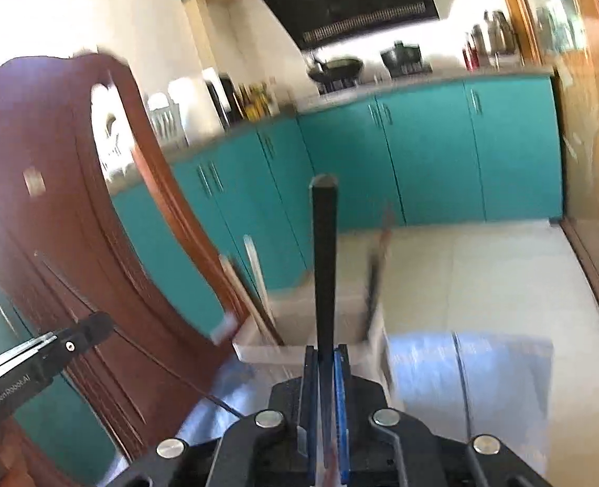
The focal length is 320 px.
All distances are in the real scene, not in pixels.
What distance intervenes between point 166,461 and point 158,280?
0.893 metres

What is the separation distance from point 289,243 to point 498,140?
1.090 m

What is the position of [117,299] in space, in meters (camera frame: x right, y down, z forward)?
(-0.222, 0.062, 0.343)

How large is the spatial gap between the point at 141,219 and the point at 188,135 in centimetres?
46.4

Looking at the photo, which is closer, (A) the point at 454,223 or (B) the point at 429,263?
(B) the point at 429,263

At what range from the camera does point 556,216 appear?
1236 millimetres

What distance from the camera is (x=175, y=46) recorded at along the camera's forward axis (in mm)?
1578

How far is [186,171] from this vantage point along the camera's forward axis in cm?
98.3

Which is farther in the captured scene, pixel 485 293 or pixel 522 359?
pixel 485 293

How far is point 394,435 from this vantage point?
0.066 metres

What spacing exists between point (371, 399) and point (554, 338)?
106.4 cm

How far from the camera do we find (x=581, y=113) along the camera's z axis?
0.794 meters

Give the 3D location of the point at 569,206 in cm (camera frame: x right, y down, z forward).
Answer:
(124.9, -21.2, 111.2)

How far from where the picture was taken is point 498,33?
1.206 m

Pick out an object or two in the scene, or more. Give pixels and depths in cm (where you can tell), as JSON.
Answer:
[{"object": "tablecloth", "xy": [500, 385], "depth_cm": 30.8}, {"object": "white utensil basket", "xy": [296, 314], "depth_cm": 35.3}, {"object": "black chopstick", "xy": [324, 254]}]

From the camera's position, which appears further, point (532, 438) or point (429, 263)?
point (429, 263)

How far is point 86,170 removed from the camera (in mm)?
338

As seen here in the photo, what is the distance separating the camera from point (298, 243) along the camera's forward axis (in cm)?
154.1
